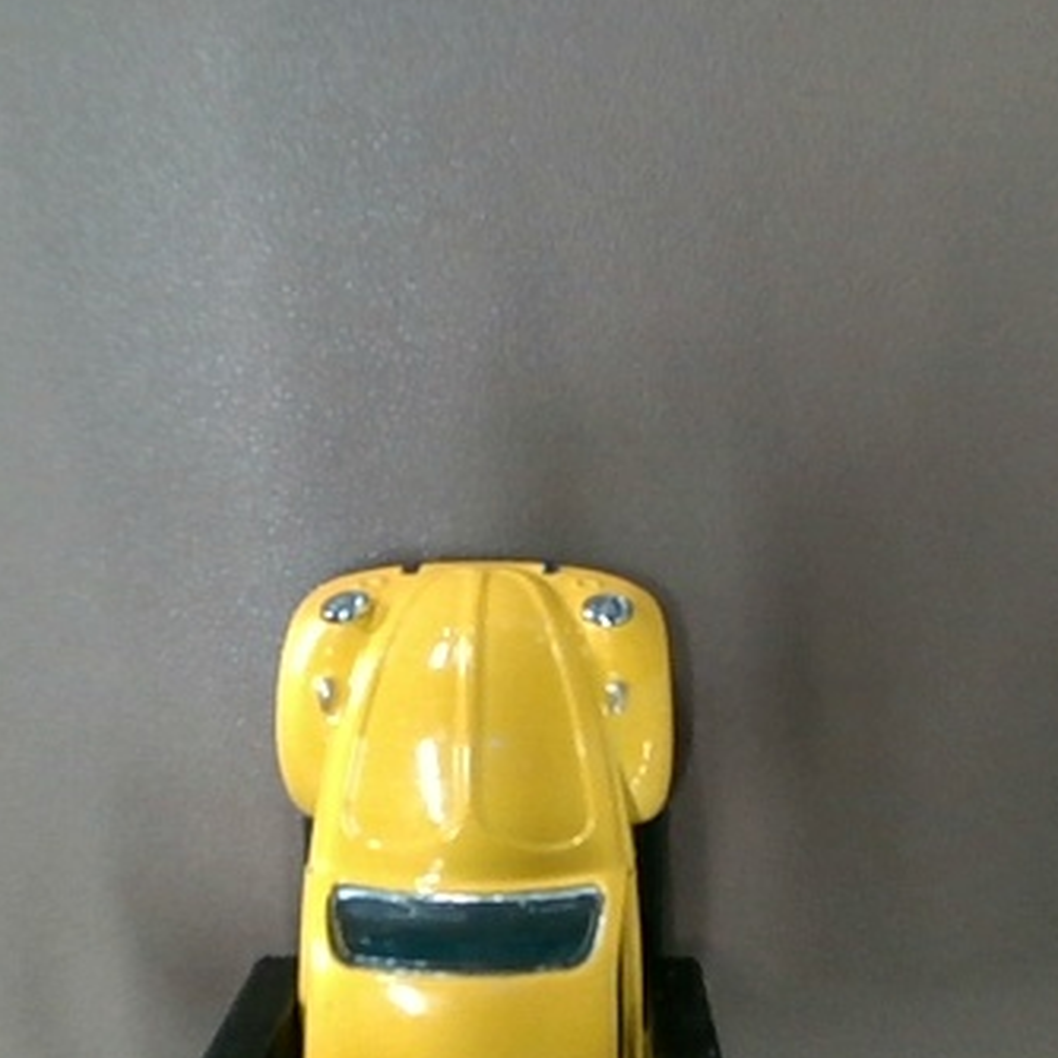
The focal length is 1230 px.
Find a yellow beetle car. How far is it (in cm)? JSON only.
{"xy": [473, 711], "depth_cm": 13.4}
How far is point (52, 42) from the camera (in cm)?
15.8
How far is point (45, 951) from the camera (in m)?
0.166
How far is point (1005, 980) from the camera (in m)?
0.164
